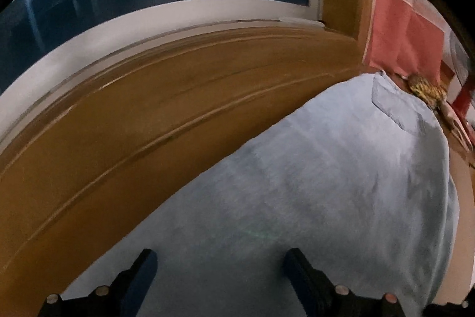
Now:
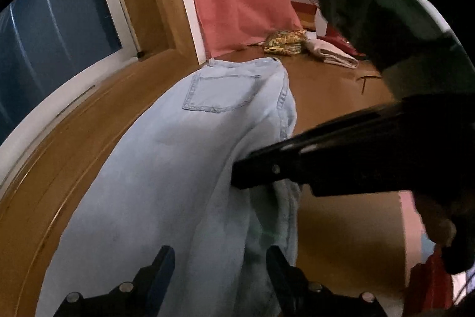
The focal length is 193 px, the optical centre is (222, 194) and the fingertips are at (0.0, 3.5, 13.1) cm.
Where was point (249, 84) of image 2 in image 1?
[419, 119]
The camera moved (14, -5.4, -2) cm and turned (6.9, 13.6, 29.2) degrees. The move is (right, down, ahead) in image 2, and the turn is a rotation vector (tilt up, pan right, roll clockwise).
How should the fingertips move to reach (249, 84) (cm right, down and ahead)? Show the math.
Match in image 1: (419, 119)
Lens distortion: too large to triangulate
Estimated depth ≈ 28.0 cm
Right of the camera ≈ 4.6 cm
Down from the camera ≈ -18.1 cm
From the fingertips = (right, down, depth) - fingertips = (4.6, -18.1, 28.0) - (0.0, 3.5, 13.1) = (4.6, -21.6, 14.9) cm
If I closed now, would that point be between the fingertips? no
